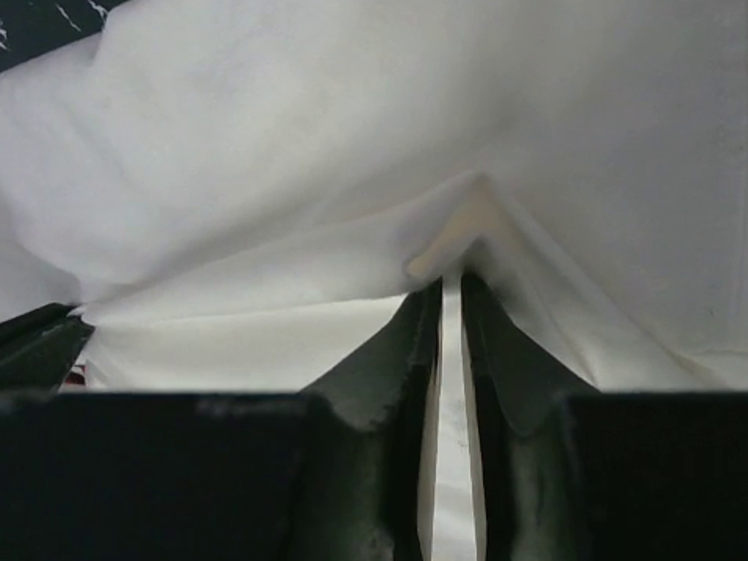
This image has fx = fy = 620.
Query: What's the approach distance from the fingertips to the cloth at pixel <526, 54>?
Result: Approx. 1.6 centimetres.
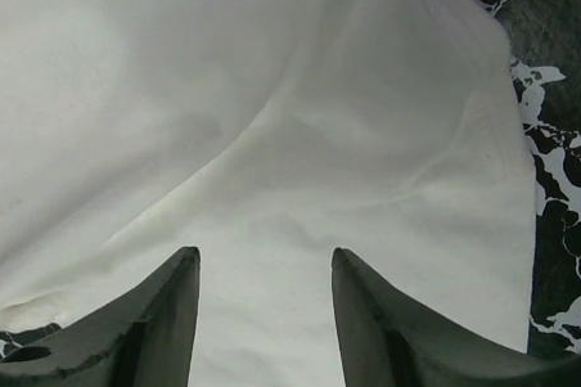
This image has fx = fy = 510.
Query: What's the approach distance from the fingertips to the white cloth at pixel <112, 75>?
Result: Approx. 8.3 centimetres.
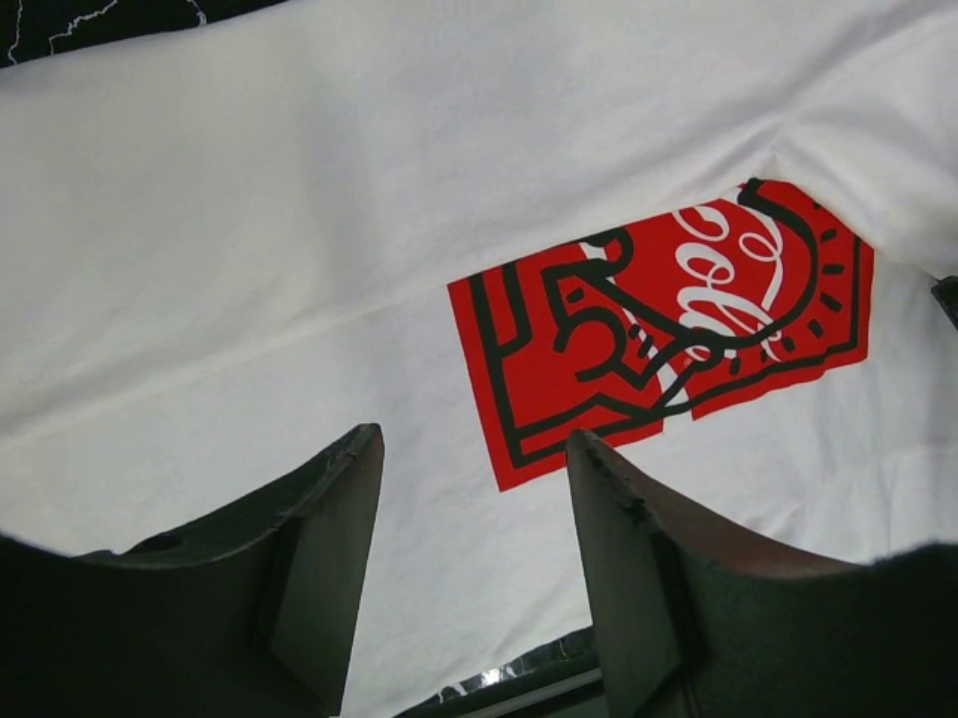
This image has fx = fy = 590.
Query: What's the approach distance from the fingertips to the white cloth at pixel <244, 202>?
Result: Approx. 12.0 centimetres.
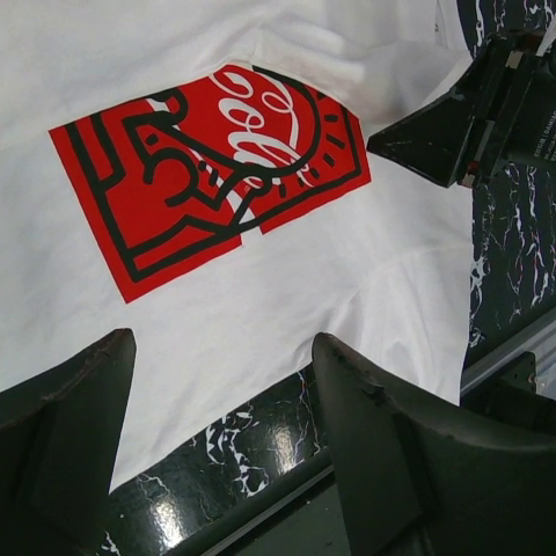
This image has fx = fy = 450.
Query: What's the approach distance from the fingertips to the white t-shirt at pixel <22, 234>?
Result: Approx. 11.7 centimetres.
